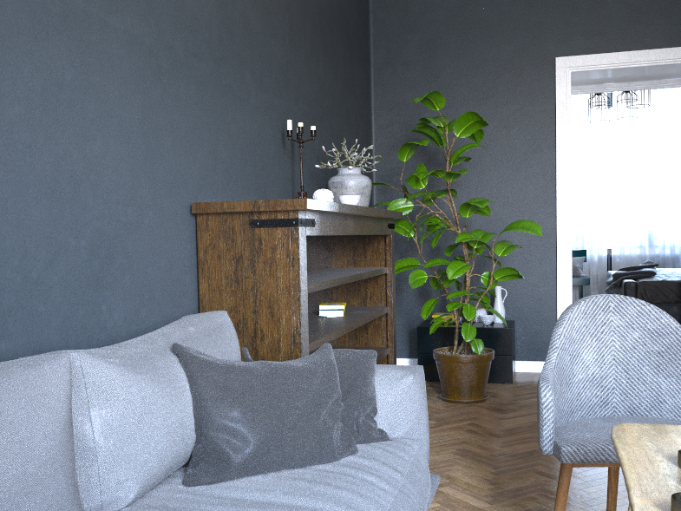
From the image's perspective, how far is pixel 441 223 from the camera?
483 cm

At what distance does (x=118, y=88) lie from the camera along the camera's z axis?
2413 millimetres

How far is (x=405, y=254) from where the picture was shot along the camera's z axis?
594cm

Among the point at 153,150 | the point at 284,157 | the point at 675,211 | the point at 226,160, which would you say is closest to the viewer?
the point at 153,150

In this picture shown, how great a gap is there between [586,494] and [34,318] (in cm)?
218

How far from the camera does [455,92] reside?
19.1 feet

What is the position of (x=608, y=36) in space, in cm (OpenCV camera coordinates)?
(189, -155, 553)

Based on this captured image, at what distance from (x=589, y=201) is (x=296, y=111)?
21.8ft

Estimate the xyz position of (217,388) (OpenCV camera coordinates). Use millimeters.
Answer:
(-314, 338, 1944)

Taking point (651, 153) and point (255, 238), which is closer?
point (255, 238)

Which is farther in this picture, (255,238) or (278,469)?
(255,238)

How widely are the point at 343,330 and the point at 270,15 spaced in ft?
5.20

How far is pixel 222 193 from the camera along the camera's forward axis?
10.4 feet

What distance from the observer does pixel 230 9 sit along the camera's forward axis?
10.8ft

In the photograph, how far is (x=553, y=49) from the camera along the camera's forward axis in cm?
562

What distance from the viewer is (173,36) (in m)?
2.79

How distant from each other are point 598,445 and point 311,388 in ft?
2.88

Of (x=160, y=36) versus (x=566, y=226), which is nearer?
(x=160, y=36)

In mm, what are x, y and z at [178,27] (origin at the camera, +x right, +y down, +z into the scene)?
(-593, -833, 2824)

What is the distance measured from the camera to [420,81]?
5875 mm

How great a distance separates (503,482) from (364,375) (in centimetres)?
117

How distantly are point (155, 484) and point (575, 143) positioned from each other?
29.7 ft

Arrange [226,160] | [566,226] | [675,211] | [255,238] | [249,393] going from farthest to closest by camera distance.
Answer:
[675,211] > [566,226] > [226,160] > [255,238] > [249,393]
